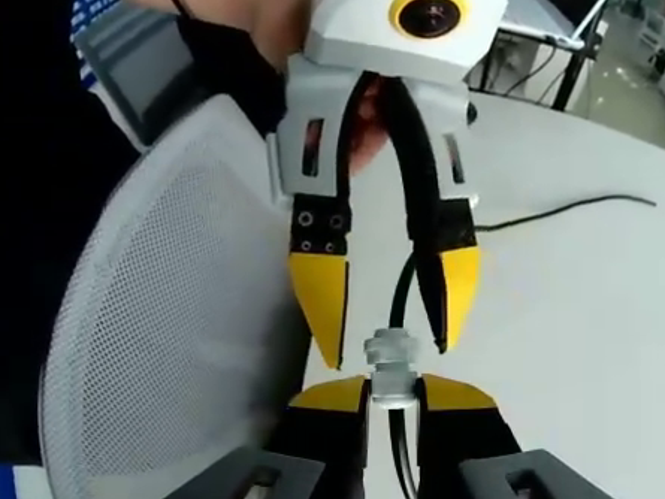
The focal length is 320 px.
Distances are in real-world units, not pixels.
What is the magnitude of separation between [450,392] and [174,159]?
255mm

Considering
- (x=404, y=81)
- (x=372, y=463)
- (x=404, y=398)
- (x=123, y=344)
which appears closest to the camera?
(x=404, y=398)

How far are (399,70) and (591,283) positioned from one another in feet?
1.092

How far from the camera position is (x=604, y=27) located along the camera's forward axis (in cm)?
89.4

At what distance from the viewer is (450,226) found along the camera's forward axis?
0.416 feet

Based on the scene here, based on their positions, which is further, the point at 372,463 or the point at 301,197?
the point at 372,463

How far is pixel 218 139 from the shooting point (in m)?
0.266

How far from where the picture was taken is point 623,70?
192.5 centimetres

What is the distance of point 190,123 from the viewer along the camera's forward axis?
0.239 meters

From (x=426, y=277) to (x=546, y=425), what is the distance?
0.230 meters

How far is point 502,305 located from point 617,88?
321.1 cm

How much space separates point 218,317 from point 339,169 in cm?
21.1

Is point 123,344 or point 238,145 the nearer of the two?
point 123,344

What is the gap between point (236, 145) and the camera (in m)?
0.282

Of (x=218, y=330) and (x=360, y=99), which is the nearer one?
(x=360, y=99)

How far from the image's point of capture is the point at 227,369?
0.273 m

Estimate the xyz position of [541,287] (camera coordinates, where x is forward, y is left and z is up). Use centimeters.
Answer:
(28.2, -22.0, -4.5)

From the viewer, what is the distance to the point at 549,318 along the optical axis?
264mm

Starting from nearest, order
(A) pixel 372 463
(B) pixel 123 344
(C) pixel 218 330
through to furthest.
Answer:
1. (B) pixel 123 344
2. (A) pixel 372 463
3. (C) pixel 218 330

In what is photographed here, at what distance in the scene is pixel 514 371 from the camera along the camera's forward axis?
0.245m

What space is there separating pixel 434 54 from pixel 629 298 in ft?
1.249

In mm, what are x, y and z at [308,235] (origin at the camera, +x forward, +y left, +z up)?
(119, 9, 5)

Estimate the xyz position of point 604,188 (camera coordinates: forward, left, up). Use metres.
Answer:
(0.339, -0.404, 0.085)
